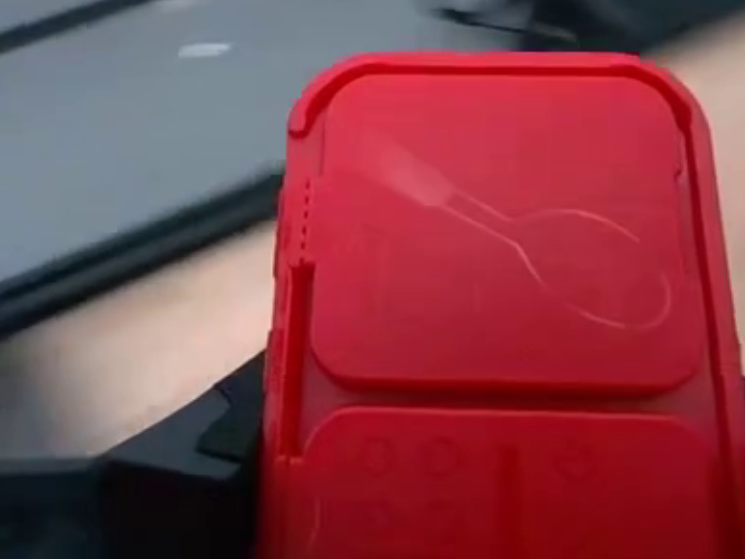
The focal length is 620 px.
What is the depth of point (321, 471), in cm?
6.2
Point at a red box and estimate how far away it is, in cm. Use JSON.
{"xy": [500, 306], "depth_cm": 6.7}
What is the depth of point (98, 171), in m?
1.201
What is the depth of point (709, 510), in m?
0.060
